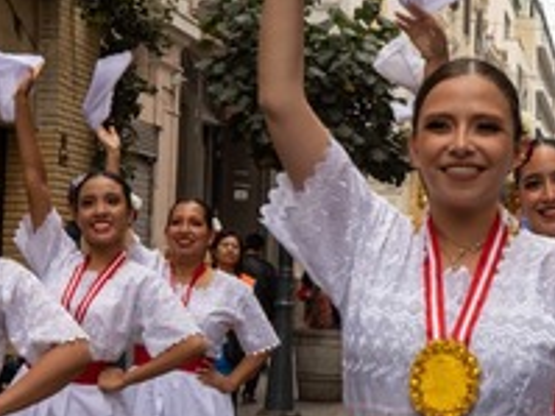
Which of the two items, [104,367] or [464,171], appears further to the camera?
[104,367]

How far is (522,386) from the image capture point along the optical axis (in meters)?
3.05

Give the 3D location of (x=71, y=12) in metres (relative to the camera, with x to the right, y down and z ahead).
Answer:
(-2.27, -2.17, 17.03)

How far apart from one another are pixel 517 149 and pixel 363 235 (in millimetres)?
390

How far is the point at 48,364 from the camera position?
486cm

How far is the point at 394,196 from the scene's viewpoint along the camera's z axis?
45.1m

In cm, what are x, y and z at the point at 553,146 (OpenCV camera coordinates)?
(110, -25, 589)

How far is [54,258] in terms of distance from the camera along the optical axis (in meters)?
6.59

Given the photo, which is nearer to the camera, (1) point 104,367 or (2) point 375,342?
(2) point 375,342

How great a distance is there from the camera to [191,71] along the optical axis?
21.8m

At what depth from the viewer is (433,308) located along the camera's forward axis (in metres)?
3.09

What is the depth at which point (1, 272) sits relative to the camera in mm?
5061

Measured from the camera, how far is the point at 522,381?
10.00 feet

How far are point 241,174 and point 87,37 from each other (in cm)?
850

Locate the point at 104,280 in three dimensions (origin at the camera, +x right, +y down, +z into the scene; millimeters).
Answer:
(-727, 310, 6463)

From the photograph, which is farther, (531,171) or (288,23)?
(531,171)

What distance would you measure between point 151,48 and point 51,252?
1071 cm

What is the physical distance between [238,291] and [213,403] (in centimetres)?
56

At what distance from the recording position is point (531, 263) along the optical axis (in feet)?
10.5

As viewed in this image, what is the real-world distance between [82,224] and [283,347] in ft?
32.6

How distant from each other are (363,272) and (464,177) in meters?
0.30
